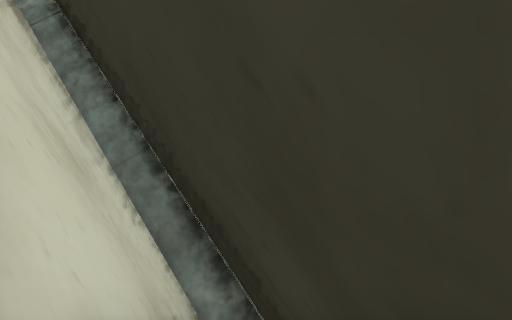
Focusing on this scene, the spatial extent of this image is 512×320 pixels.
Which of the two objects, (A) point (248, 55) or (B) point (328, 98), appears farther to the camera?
(A) point (248, 55)

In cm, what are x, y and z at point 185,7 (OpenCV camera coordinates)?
(-2.5, -5.3, 15.7)

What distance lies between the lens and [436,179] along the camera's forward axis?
78 millimetres

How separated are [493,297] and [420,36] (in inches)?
2.04

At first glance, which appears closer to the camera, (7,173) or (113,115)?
(7,173)

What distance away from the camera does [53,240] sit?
23.8 centimetres

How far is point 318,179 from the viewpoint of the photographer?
133 millimetres

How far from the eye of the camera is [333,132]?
105 mm

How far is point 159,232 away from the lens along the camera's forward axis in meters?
0.98

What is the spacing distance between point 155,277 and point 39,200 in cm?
35.1

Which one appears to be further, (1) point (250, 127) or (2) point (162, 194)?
(2) point (162, 194)

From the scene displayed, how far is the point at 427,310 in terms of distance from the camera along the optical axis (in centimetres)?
11.4

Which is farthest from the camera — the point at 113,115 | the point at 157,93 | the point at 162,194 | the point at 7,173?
the point at 113,115

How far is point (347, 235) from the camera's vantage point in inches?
5.41

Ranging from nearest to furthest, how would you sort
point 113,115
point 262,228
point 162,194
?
point 262,228, point 162,194, point 113,115

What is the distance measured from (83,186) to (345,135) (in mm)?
406

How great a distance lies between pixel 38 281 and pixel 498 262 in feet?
0.56

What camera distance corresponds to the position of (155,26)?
221mm

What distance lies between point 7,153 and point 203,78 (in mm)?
137

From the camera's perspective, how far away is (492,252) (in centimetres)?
7.6

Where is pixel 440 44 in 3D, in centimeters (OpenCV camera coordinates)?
(2.5, -1.5, 6.0)

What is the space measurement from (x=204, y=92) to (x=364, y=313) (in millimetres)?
115

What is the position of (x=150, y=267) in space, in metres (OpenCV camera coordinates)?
(-0.140, 0.143, 0.599)
